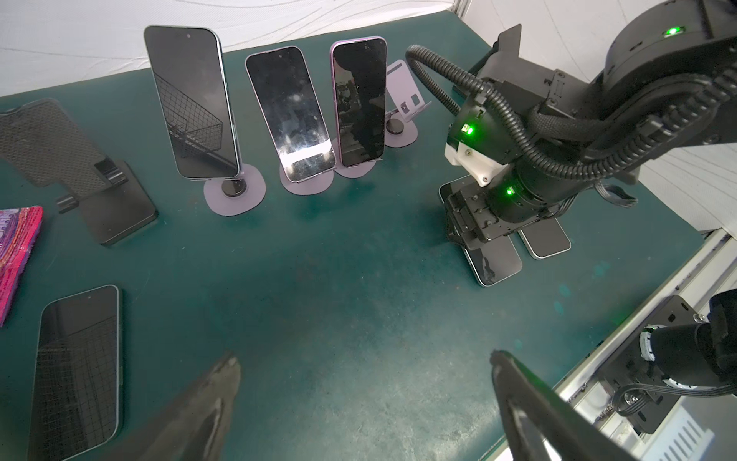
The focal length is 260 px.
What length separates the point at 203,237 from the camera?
34.6cm

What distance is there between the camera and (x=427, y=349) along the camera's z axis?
0.318 m

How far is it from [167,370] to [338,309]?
0.191 metres

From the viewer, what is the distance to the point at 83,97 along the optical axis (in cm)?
42.9

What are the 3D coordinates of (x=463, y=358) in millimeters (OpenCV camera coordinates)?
(123, 157, 318)

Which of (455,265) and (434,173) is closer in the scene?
(455,265)

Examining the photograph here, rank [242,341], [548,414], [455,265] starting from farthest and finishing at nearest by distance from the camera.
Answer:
[455,265] → [242,341] → [548,414]

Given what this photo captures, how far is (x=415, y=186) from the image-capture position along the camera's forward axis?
42.5 centimetres

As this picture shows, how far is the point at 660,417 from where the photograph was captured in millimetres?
305

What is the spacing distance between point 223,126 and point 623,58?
35.1 centimetres

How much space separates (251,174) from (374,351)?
0.296 m

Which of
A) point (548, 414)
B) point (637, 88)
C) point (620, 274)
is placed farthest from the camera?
point (620, 274)

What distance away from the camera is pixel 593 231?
424 millimetres

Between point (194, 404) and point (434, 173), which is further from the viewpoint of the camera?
point (434, 173)

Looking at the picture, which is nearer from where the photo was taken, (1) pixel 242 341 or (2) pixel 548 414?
(2) pixel 548 414

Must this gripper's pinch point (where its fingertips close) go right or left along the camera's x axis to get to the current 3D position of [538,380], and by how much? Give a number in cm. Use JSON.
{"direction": "right", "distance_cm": 5.3}

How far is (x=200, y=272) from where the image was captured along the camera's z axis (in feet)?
1.071

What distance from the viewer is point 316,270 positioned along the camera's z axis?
1.134 feet

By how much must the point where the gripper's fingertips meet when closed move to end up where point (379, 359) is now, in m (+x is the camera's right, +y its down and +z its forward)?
(0.020, 0.102, 0.213)

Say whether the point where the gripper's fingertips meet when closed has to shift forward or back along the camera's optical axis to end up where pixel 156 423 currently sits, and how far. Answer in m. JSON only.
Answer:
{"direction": "back", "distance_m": 0.031}

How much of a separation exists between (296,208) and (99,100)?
0.384m

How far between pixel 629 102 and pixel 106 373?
48.1 cm

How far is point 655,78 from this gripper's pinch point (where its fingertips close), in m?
0.209

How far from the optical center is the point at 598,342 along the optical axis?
34.6cm

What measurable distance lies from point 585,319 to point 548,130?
30.5 centimetres

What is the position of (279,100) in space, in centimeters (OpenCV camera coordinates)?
(-10.4, -14.0, 32.1)

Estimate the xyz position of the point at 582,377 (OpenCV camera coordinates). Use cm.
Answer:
(27.5, 18.3, 32.4)
